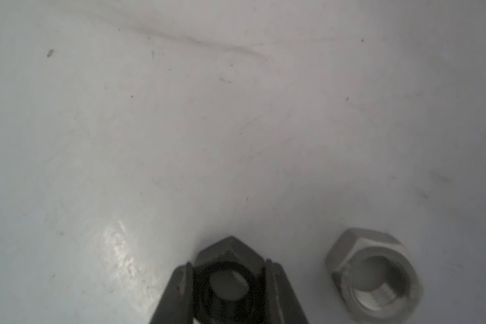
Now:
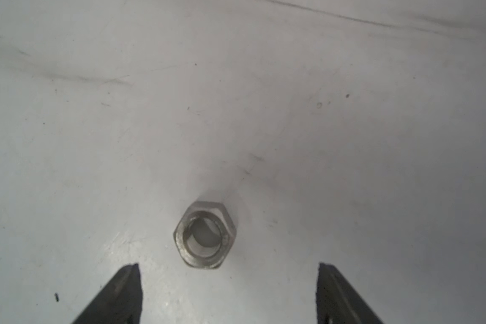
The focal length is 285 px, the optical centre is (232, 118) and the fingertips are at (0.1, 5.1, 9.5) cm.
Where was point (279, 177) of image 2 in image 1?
[469, 208]
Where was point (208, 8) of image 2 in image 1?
out of view
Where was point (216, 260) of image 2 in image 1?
[396, 317]
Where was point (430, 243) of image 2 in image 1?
out of view
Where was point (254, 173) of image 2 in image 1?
[435, 197]
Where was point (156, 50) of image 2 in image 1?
[305, 14]
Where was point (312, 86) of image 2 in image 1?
out of view
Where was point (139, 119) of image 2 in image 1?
[274, 106]
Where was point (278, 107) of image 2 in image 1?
[477, 112]
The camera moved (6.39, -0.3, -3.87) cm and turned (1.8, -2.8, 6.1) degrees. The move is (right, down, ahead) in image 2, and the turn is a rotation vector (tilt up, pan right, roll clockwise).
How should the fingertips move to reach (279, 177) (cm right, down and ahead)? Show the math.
In image 1: (469, 208)
Lens distortion: small
With the camera's turn undone = (469, 208) rotated by (-1.8, 2.8, -6.1) degrees = (505, 194)
Disparity in x = 505 - 279 = 226 px
Pixels from centre = 505 - 232 = 273 px
Depth = (focal length * move right - pixels from centre * move ahead) / disparity = (285 * 6.39 - 273 * (-3.87)) / 226 = (1821.15 - (-1056.51)) / 226 = 2877.66 / 226 = 12.7 cm
Right of the camera ≈ 2.1 cm
Down from the camera ≈ 2.4 cm
From the fingertips = (right, down, depth) - fingertips = (2.1, 2.4, 12.7) - (0.1, 5.1, 9.5) = (2.0, -2.7, 3.2) cm
Between the fingers? no
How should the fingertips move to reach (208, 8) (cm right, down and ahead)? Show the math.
In image 1: out of view, so can't triangulate
Depth ≈ 13.6 cm
Right of the camera ≈ -1.1 cm
Down from the camera ≈ -4.9 cm
From the fingertips = (right, down, depth) - fingertips = (-1.1, -4.9, 13.6) - (0.1, 5.1, 9.5) = (-1.2, -10.0, 4.1) cm
Between the fingers? no
